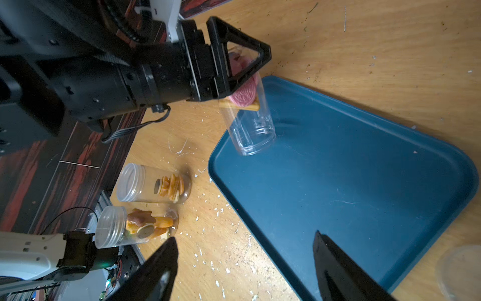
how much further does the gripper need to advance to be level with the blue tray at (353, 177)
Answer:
The approach depth from the fingertips to the blue tray at (353, 177) is about 0.112 m.
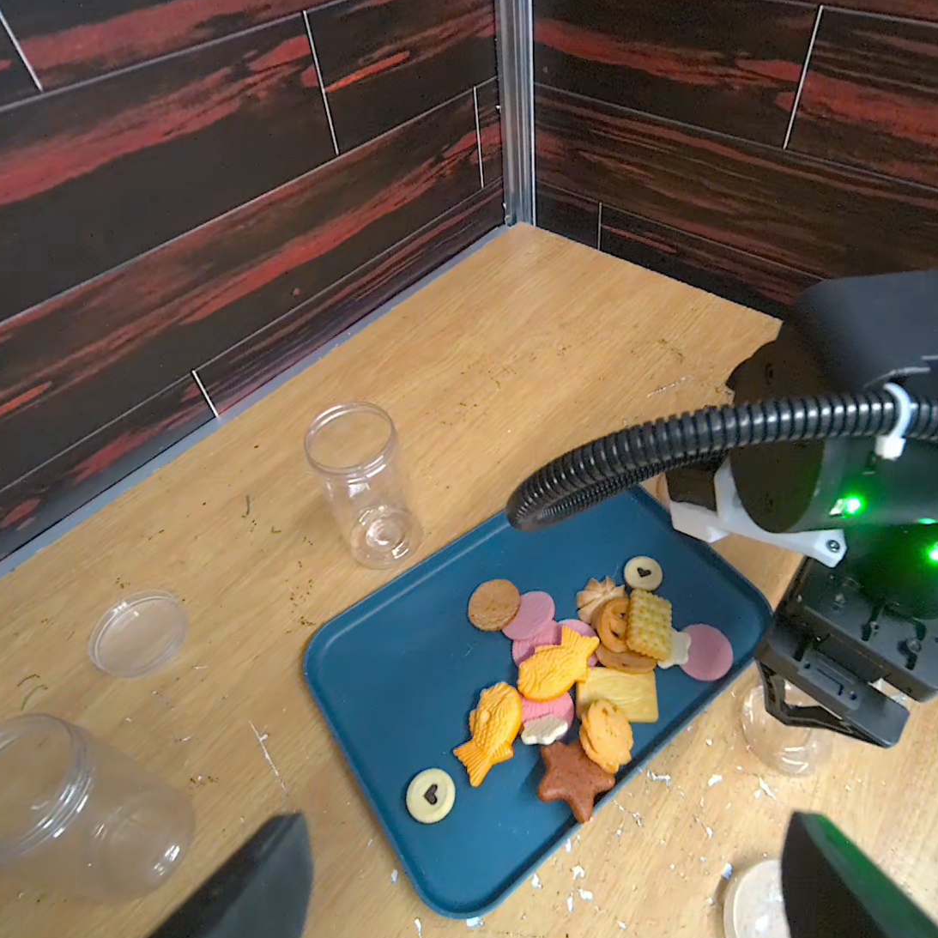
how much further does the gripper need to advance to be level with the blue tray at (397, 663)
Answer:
The approach depth from the fingertips to the blue tray at (397, 663) is about 0.274 m.
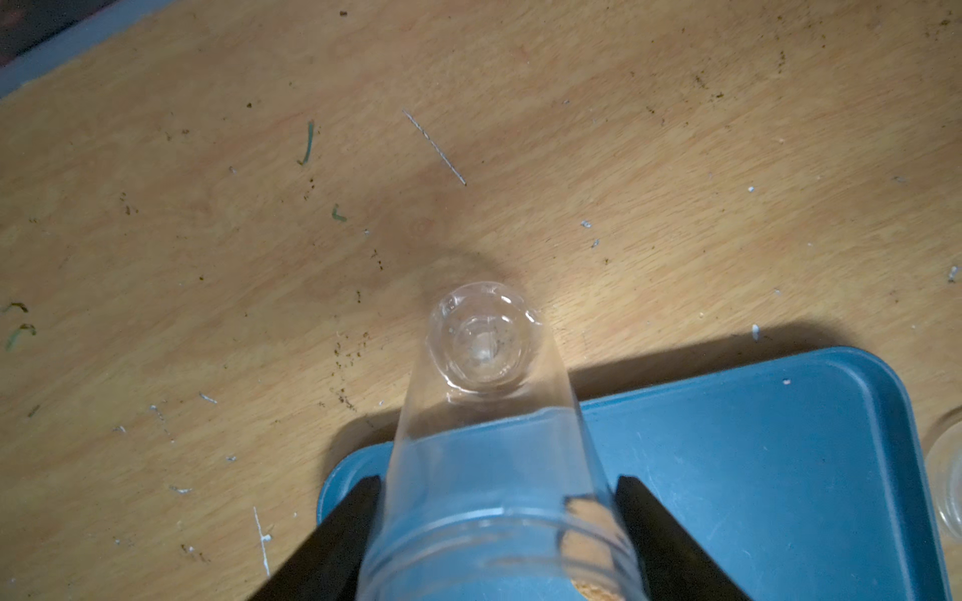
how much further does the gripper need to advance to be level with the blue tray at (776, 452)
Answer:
The approach depth from the fingertips to the blue tray at (776, 452) is about 0.064 m.
